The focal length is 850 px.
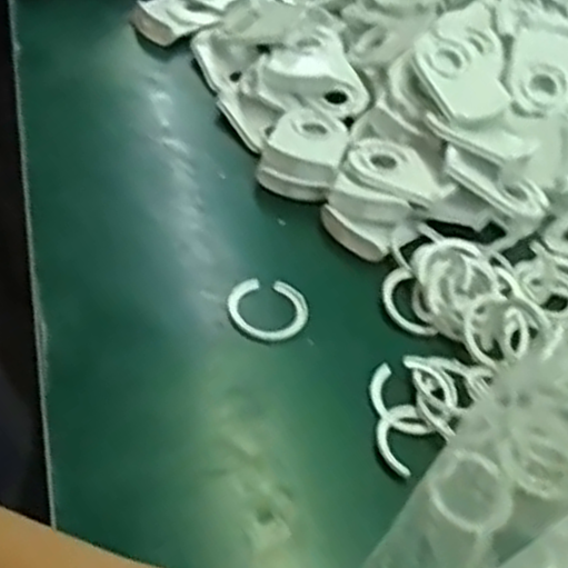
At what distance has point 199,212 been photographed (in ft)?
2.098

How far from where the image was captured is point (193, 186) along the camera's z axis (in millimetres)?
659

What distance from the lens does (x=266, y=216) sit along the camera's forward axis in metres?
0.653

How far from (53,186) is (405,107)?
11.01 inches

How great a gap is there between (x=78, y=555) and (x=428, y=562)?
181mm

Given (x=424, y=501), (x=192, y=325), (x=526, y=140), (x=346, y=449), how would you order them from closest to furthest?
1. (x=424, y=501)
2. (x=346, y=449)
3. (x=192, y=325)
4. (x=526, y=140)

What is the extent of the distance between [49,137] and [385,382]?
1.077 feet

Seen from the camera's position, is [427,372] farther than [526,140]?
No

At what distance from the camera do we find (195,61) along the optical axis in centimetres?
78.6

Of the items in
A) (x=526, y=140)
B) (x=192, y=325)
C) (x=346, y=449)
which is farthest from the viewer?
(x=526, y=140)

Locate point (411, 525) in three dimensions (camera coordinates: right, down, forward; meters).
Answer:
(0.067, 0.126, 0.440)

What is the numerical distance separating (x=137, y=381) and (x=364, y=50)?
402 mm

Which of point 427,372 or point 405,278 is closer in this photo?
point 427,372

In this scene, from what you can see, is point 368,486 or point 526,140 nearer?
point 368,486

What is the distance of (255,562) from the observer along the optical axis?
441 mm

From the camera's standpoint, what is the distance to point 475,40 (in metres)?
0.699

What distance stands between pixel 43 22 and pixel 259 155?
263 millimetres

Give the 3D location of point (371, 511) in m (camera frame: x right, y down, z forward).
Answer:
(0.050, 0.129, 0.478)

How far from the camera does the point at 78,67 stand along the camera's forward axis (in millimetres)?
740

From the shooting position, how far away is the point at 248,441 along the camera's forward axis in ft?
1.608

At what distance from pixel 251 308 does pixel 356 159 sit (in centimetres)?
16.1

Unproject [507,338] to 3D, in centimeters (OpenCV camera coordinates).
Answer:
(14.9, 3.6, 56.8)

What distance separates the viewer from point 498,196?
2.067ft
